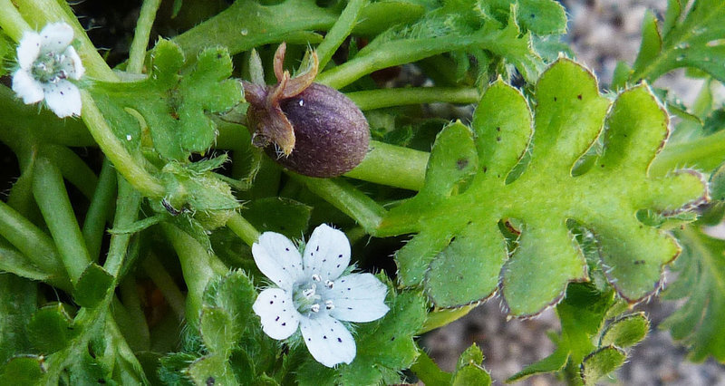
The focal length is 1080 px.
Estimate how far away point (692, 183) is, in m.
0.10
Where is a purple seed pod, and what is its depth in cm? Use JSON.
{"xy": [306, 123], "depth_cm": 10.3}
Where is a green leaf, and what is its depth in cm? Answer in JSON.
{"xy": [542, 197], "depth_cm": 10.3}
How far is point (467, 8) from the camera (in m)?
0.12
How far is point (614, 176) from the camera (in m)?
0.10
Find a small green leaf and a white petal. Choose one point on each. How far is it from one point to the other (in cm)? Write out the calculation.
Small green leaf: at (172, 101), depth ≈ 10.0 cm
White petal: at (358, 298), depth ≈ 10.3 cm
Offset across the image ≈ 2.5 cm
Depth offset = 10.3 − 10.0 = 0.3 cm
Distance = √(offset across the image² + depth offset²) = √(2.5² + 0.3²) = 2.5 cm
